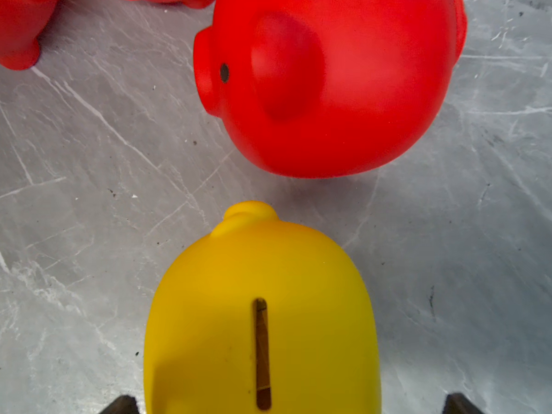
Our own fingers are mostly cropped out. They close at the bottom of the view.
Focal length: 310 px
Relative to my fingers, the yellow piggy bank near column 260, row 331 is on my left.
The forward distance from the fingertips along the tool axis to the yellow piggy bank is 1.2 centimeters.
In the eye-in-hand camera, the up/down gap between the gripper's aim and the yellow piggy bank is 1.9 centimeters up.
